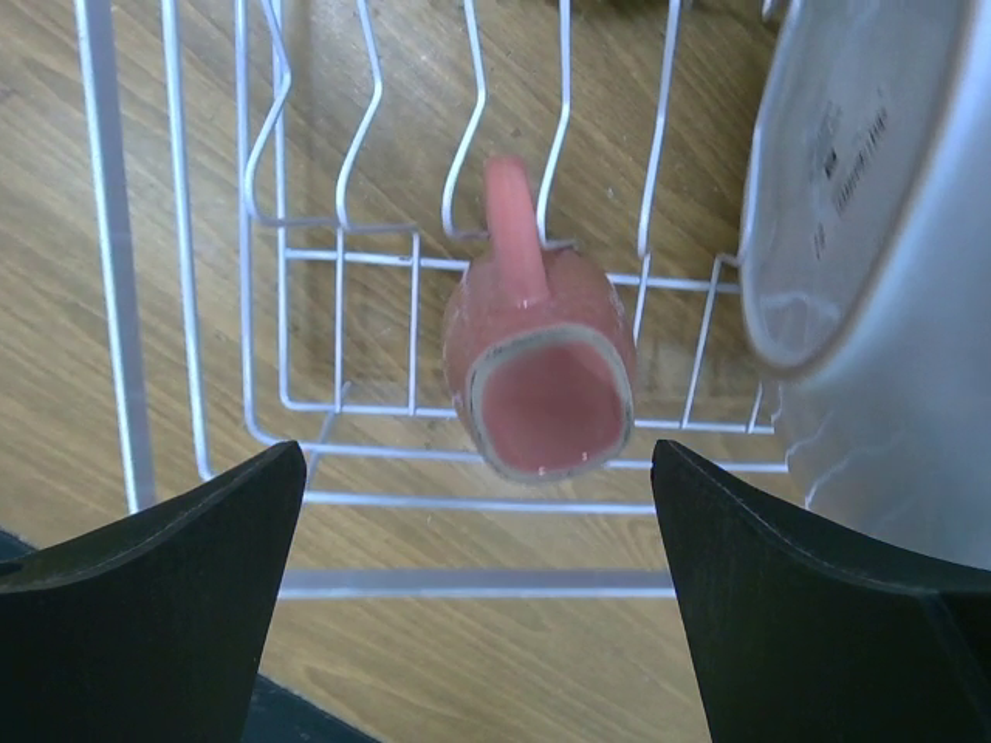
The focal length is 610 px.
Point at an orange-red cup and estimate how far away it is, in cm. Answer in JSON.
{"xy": [536, 372], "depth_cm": 15.6}
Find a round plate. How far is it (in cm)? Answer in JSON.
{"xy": [867, 171], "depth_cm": 12.2}
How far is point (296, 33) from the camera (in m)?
0.223
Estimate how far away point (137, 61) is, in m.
0.220
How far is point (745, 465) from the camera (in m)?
0.302
